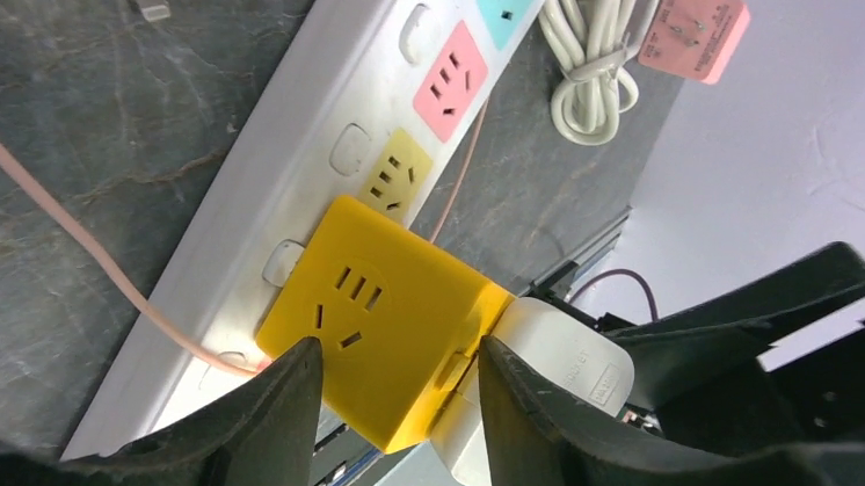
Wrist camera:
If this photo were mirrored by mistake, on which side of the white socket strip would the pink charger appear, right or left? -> left
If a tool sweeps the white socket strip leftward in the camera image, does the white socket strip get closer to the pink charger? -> no
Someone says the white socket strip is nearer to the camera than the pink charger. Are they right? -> yes
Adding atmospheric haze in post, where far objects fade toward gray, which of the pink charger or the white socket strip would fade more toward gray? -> the pink charger
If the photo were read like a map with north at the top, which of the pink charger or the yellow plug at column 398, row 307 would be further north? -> the pink charger
